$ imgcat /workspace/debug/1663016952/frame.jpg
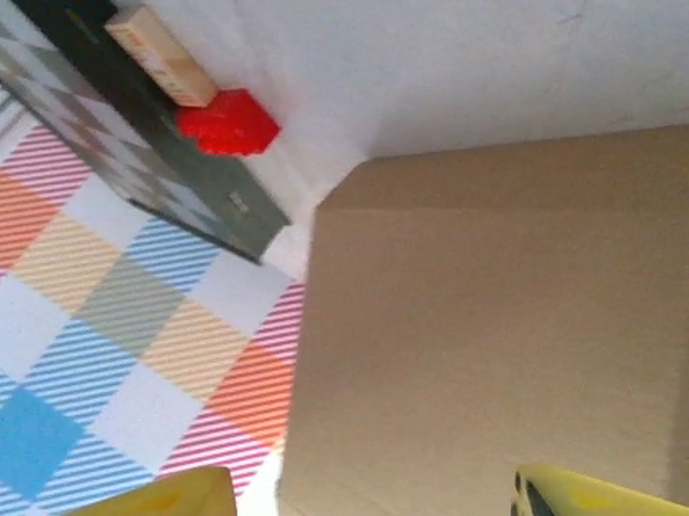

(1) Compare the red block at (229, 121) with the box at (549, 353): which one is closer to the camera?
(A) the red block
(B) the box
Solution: (B) the box
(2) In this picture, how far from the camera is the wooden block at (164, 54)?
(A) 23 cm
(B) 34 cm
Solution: (B) 34 cm
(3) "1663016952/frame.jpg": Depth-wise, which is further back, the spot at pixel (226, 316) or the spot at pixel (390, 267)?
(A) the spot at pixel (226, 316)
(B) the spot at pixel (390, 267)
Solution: (A) the spot at pixel (226, 316)
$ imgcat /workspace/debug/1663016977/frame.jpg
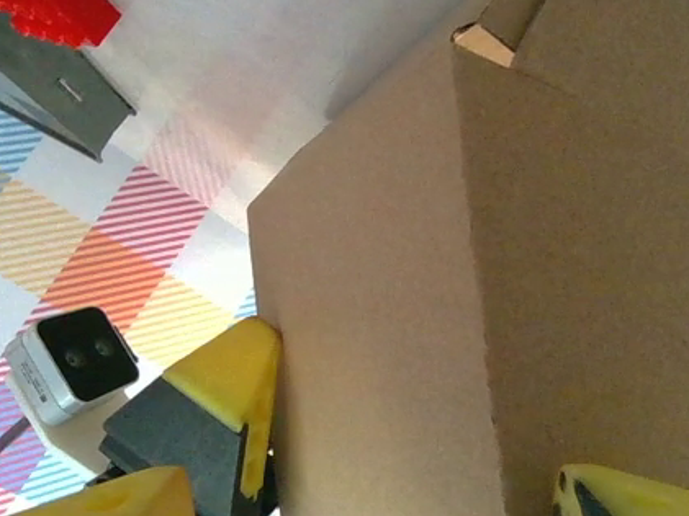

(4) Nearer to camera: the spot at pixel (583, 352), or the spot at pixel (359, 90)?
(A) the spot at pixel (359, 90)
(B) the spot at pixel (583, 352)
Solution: (B) the spot at pixel (583, 352)
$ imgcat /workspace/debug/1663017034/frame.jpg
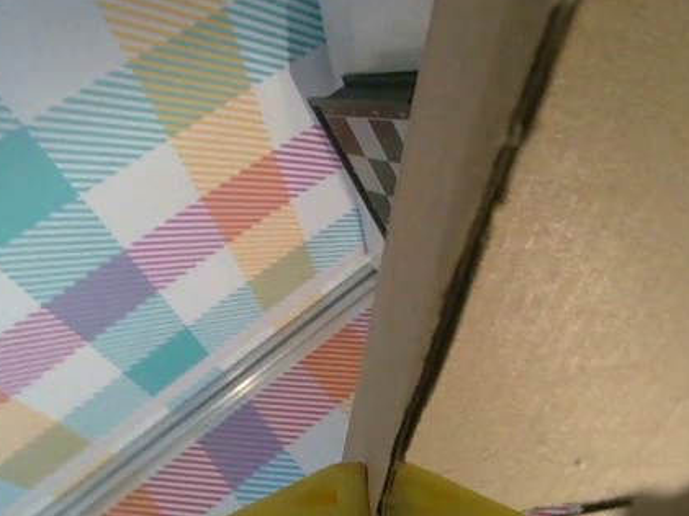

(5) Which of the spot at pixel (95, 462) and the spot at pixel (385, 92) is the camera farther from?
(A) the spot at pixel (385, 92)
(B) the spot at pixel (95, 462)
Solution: (B) the spot at pixel (95, 462)
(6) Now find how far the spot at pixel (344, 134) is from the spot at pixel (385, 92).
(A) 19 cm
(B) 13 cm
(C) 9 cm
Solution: (C) 9 cm
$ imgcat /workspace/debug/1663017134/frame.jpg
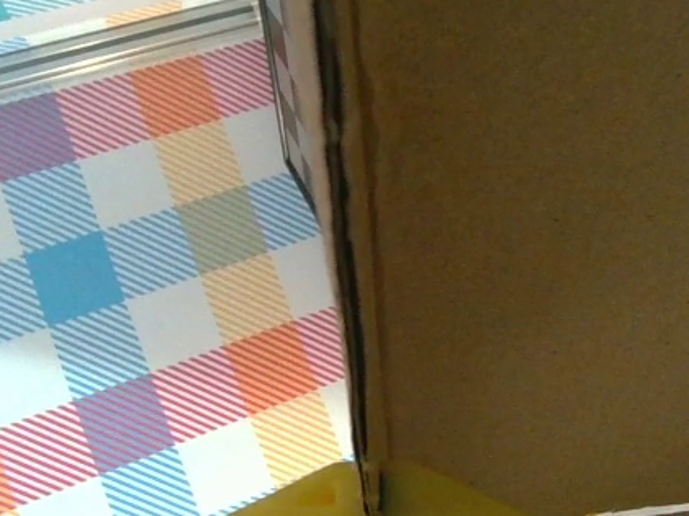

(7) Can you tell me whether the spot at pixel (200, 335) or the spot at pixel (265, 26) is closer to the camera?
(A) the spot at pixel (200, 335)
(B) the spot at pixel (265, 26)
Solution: (B) the spot at pixel (265, 26)
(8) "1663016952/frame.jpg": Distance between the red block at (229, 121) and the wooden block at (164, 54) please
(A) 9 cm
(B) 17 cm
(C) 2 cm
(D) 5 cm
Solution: (D) 5 cm
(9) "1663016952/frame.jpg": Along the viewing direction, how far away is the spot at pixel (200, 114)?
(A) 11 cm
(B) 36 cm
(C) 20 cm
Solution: (B) 36 cm
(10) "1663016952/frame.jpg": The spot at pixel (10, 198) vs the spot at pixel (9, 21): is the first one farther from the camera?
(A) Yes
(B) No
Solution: (A) Yes
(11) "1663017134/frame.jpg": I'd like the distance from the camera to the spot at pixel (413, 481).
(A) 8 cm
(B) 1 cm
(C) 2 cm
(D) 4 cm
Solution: (A) 8 cm
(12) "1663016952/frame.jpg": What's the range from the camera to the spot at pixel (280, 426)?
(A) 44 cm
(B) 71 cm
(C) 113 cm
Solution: (B) 71 cm
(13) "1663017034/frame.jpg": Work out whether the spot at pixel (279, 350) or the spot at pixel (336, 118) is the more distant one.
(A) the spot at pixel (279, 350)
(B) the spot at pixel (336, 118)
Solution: (A) the spot at pixel (279, 350)
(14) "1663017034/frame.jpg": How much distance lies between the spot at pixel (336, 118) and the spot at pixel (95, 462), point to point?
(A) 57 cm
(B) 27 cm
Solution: (A) 57 cm
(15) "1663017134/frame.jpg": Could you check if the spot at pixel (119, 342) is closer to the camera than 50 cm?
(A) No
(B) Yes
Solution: (A) No
